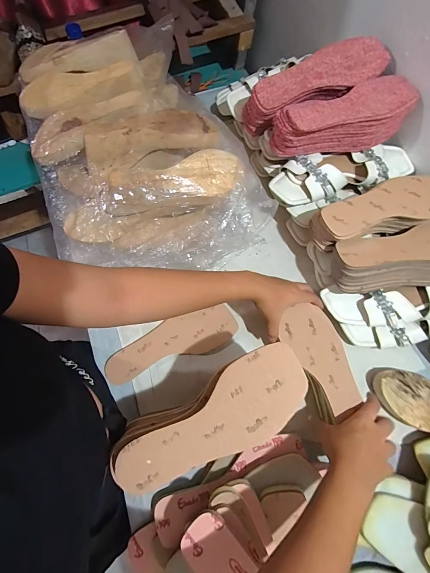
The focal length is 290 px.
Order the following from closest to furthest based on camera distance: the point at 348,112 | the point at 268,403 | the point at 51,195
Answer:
the point at 268,403 → the point at 51,195 → the point at 348,112

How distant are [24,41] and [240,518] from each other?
101.1 cm

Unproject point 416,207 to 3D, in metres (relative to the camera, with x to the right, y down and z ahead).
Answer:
(0.334, -0.140, 0.514)

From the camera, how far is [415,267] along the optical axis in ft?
1.612

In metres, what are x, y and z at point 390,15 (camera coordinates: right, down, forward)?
(0.398, -0.625, 0.631)

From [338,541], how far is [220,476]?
7.53 inches

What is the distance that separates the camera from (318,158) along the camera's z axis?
561 mm

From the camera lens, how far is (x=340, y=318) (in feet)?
1.726

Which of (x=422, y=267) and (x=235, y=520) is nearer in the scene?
(x=235, y=520)

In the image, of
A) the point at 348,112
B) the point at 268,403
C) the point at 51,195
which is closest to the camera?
the point at 268,403

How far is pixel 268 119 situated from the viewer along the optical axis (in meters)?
0.542

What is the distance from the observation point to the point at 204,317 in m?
0.553

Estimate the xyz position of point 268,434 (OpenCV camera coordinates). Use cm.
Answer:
(5.5, 15.9, 36.0)

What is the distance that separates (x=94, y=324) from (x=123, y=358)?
203 mm

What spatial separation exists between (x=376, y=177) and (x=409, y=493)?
502 millimetres

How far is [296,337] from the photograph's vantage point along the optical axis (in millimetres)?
503

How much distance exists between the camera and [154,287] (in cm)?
37.1

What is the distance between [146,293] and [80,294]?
9.4cm

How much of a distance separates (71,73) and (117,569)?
4.701 feet

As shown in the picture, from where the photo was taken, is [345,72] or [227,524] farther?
[345,72]

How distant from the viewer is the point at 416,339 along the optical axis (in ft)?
1.824

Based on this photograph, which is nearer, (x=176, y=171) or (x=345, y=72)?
(x=176, y=171)

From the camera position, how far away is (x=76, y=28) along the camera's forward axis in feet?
1.685
